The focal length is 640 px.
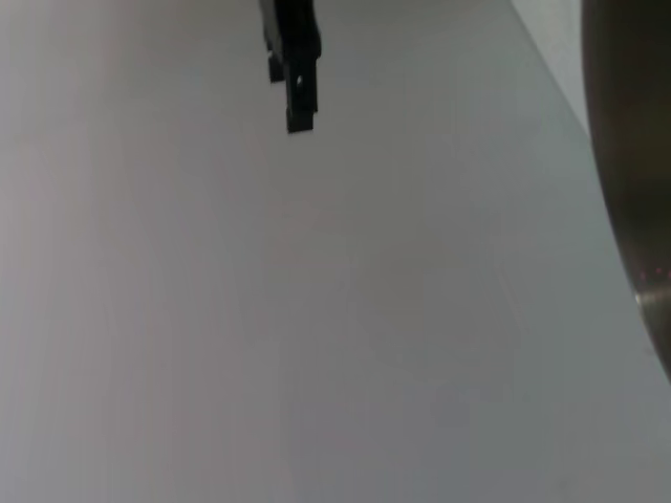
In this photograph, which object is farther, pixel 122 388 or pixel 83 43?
pixel 83 43

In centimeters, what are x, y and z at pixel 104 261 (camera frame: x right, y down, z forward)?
(-19.7, 0.6, 56.5)

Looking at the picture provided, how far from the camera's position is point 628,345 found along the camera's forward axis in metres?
0.479

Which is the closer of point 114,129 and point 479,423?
point 479,423

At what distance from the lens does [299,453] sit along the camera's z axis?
0.462 m

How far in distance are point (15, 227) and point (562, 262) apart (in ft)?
1.587

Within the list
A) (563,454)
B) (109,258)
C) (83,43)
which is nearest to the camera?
(563,454)

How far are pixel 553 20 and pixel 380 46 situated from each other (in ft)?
0.554

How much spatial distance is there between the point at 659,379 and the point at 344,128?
34.2 centimetres

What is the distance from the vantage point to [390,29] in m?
0.674

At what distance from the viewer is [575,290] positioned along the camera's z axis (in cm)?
50.6

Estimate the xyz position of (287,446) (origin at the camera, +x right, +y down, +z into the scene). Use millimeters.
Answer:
(-30, 140, 465)

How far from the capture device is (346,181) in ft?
1.908

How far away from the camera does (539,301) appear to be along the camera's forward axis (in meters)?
0.505

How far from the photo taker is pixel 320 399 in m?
0.482

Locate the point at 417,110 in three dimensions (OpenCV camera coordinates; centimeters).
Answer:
(8.6, -13.8, 61.5)

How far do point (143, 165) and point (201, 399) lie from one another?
25.0 cm

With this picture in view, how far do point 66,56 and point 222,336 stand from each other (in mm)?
397

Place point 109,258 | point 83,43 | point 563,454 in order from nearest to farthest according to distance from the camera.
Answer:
point 563,454, point 109,258, point 83,43

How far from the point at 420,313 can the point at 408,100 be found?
9.00 inches

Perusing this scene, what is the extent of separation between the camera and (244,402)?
1.573 feet

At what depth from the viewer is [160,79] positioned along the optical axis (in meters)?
0.671
